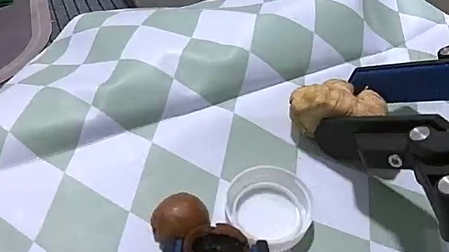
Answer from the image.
**Question:** To land on the ginger @ (x=332, y=105), should the white bottle cap @ (x=269, y=206) move up or down on screen?
**Answer:** up

**Question:** width of the whole brown nut @ (x=179, y=216) more than 1.8 inches? Yes or no?
**Answer:** No

**Question:** how far and which way, in camera directions (left/right, up/down, forward/back), is the whole brown nut @ (x=179, y=216) from the green-and-white checked cloth @ (x=103, y=137)? I need it in inches.
**Answer:** right 1.3 / down 1.0 / back 1.0

**Question:** Locate the green-and-white checked cloth @ (x=103, y=137) first; is the white bottle cap @ (x=269, y=206) on its left or right side in the image?
**Answer:** right

**Question:** As the image shows it, is the ginger @ (x=332, y=105) left or right of the green-and-white checked cloth @ (x=103, y=137)?
**Answer:** right

